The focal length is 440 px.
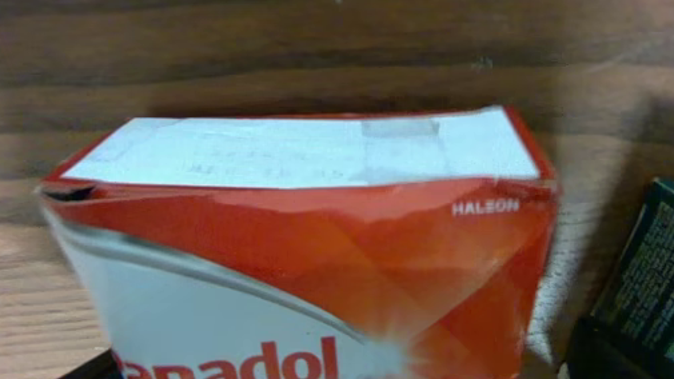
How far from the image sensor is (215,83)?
0.275ft

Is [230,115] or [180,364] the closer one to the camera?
[180,364]

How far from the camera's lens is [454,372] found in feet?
0.21

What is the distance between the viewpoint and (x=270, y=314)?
0.198 ft

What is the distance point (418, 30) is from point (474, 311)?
0.164 feet

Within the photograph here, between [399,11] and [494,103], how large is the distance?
0.03 meters

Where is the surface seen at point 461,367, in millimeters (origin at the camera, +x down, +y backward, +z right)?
(27, -65, 19)

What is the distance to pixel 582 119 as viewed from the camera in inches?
3.32

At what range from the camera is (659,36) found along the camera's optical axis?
7.7cm

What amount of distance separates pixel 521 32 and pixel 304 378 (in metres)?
0.07

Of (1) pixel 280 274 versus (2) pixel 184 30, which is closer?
(1) pixel 280 274

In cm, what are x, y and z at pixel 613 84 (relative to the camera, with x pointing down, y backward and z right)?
(-2.1, -8.1, 5.4)

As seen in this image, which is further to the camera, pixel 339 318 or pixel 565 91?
pixel 565 91

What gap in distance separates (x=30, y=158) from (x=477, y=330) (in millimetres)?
93

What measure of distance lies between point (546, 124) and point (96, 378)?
9.1 centimetres

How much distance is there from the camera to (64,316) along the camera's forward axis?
11.2 centimetres

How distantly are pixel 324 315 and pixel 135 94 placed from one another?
0.06 metres

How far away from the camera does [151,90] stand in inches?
3.34

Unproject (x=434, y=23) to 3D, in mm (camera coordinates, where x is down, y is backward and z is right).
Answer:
(-30, -77, 18)

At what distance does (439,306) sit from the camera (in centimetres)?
6.0

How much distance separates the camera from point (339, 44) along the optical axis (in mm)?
80
